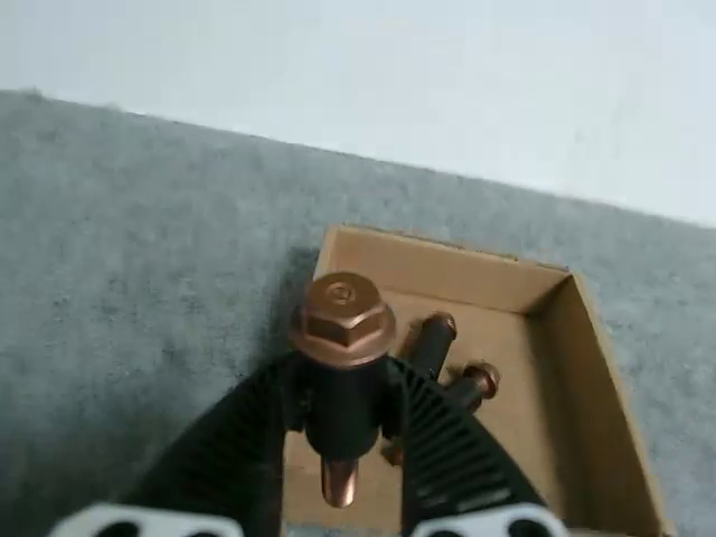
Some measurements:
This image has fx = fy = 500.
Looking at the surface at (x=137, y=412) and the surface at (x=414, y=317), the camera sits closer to the surface at (x=137, y=412).
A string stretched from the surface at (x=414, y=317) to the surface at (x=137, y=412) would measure 15.4 cm.
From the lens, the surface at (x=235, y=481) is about 8.3 cm away.
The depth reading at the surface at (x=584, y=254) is 39.4 cm.
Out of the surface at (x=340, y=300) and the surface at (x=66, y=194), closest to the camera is the surface at (x=340, y=300).
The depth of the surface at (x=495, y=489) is 8.3 cm.
